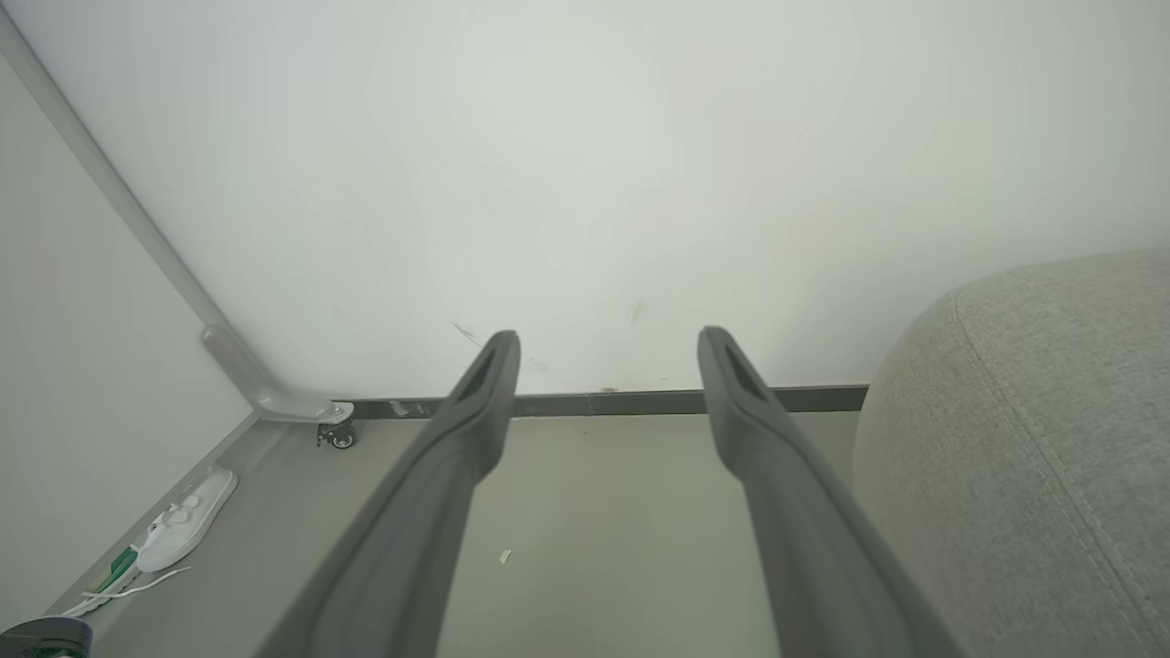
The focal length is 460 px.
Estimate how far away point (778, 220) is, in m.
0.48
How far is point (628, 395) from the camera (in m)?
0.68
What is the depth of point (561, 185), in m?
0.51
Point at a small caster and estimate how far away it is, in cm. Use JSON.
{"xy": [339, 437], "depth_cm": 78.2}
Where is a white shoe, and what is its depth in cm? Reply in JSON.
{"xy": [179, 525], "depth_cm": 67.7}
